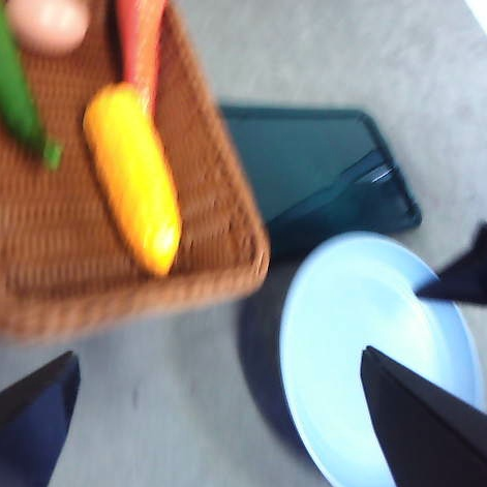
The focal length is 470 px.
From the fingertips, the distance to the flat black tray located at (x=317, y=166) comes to forty-one centimetres.
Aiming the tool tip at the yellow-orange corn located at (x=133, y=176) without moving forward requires six centimetres to the left and zero centimetres up.
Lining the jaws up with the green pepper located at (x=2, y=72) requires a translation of fifteen centimetres to the left and seven centimetres up.
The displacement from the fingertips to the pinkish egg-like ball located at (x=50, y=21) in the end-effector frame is thirteen centimetres to the left, eleven centimetres up and twenty-eight centimetres forward.
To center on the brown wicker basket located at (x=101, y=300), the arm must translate left.
